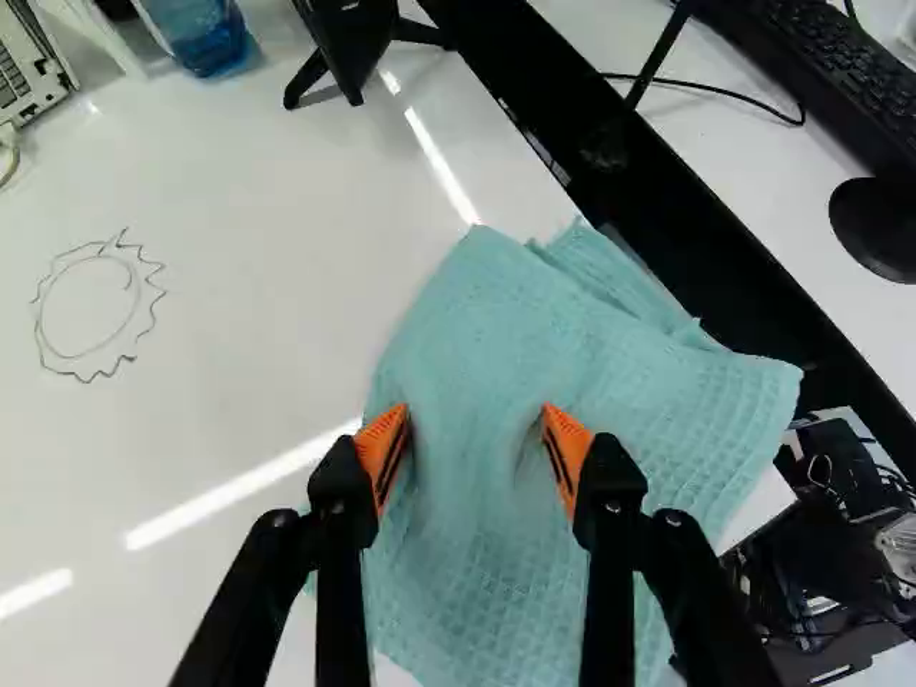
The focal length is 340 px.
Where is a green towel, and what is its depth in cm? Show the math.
Pixel: (617, 337)
Opposite edges: (398, 664), (659, 285)
Apparent span = √((659 - 398)² + (664 - 285)²) = 460 px
Physical span ≈ 26.6 cm
Depth = focal length · physical span / apparent span = 340 · 26.6 / 460 = 19.7 cm
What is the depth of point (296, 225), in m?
0.250
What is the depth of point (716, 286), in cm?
26.7
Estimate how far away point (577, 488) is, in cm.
13.0
